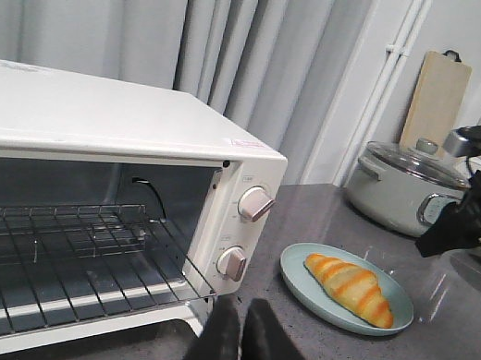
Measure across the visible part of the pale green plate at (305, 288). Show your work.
Physical size ≈ 19.4 cm
Edges: (280, 258), (409, 322)
Size in pixels = sqrt((409 - 280)^2 + (322 - 258)^2) = 144 px
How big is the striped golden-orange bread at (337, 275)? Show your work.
Physical size ≈ 13.6 cm
Edges: (307, 256), (389, 309)
Size in pixels = sqrt((389 - 307)^2 + (309 - 256)^2) = 98 px
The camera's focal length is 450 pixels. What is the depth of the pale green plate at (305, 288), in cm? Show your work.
Distance from the camera = focal length * physical size / size in pixels = 450 * 19.4 / 144 = 60.6 cm
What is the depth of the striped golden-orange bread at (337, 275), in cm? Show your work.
Distance from the camera = focal length * physical size / size in pixels = 450 * 13.6 / 98 = 62.4 cm
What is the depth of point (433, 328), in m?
0.648
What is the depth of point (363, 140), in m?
1.111
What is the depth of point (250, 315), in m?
0.101
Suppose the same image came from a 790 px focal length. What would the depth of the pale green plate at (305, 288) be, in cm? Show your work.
Distance from the camera = focal length * physical size / size in pixels = 790 * 19.4 / 144 = 106.4 cm
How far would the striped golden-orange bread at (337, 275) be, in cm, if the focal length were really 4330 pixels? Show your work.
Distance from the camera = focal length * physical size / size in pixels = 4330 * 13.6 / 98 = 600.9 cm
